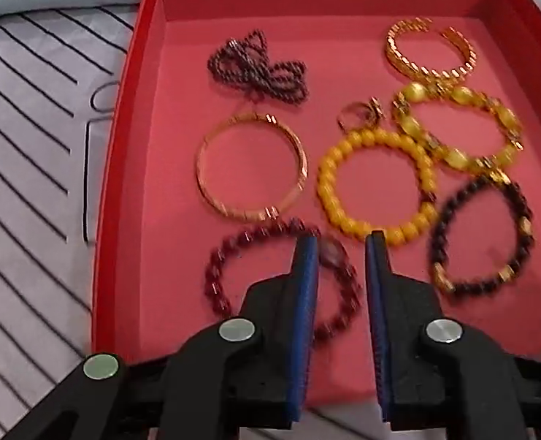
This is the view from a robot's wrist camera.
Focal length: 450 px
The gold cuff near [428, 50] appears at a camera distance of 263 millimetres.
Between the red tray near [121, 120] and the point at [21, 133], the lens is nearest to the red tray near [121, 120].
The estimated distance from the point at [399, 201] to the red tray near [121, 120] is 135 millimetres.
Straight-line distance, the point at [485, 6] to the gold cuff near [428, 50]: 67 millimetres.
